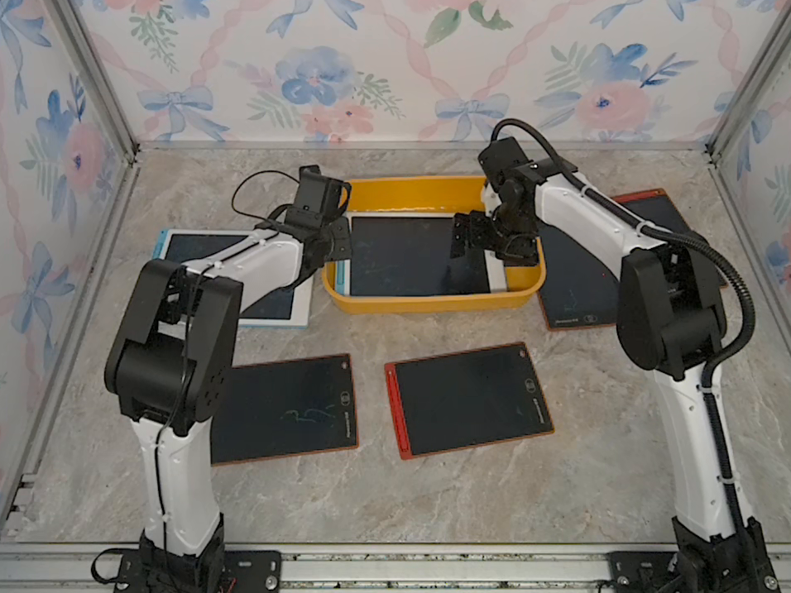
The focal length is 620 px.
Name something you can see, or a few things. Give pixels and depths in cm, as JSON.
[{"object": "aluminium mounting rail", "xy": [328, 588], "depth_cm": 76.8}]
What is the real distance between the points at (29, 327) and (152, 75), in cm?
48.1
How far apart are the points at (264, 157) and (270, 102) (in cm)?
10.9
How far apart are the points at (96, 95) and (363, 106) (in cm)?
48.7
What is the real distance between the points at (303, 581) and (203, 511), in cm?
21.5
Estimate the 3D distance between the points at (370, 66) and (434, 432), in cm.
63.8
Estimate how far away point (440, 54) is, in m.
1.104
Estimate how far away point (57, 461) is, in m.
0.854
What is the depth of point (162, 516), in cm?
61.3
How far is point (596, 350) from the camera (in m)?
0.958
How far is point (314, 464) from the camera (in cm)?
85.3
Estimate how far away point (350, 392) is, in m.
0.910
